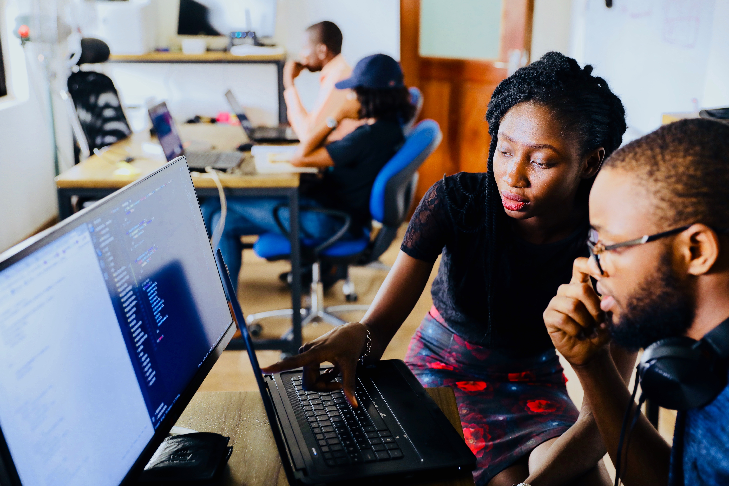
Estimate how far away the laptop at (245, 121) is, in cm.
305.5
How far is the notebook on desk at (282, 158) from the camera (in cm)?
233.8
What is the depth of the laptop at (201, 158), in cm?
237.5
